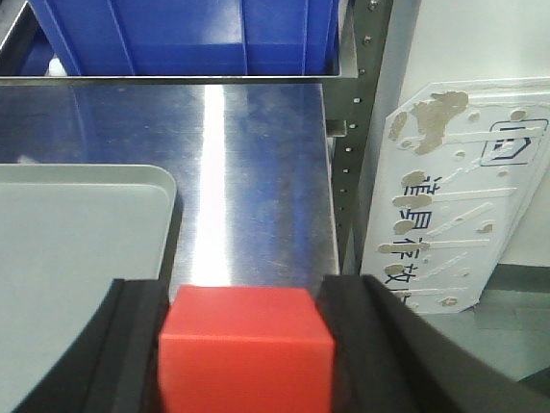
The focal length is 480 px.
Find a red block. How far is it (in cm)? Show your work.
Location: (244, 352)
Endpoints: (159, 357), (334, 357)
Size in the image = 334 - 159 = 175 px
Real size: about 3.2 cm
Distance from the camera = focal length * real size / size in the image = 480 * 3.2 / 175 = 8.8 cm
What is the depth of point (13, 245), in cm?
36.2
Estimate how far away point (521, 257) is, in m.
1.16
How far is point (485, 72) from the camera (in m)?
0.74
